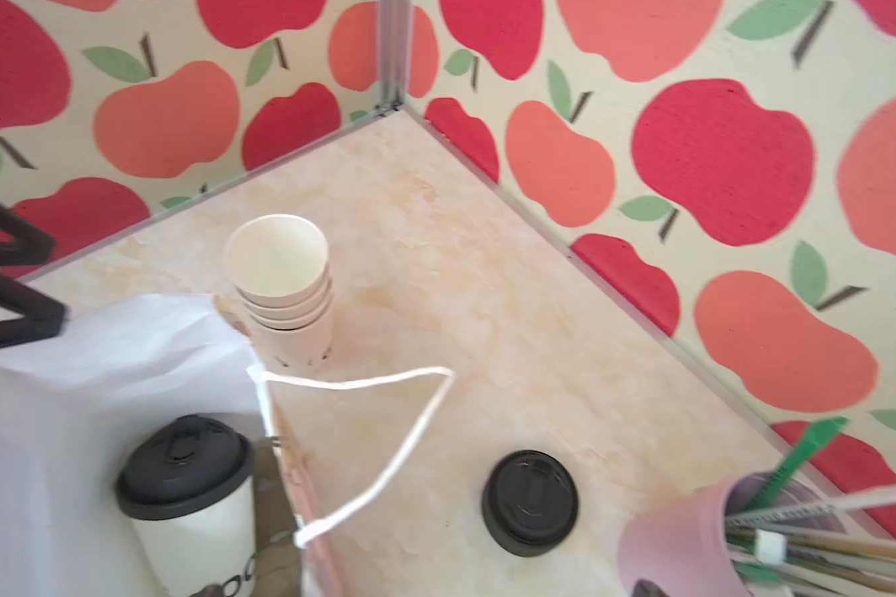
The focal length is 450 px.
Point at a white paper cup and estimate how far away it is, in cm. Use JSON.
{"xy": [275, 249], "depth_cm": 41.7}
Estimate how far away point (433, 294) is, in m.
0.586
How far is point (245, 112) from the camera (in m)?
0.646
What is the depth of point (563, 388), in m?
0.542
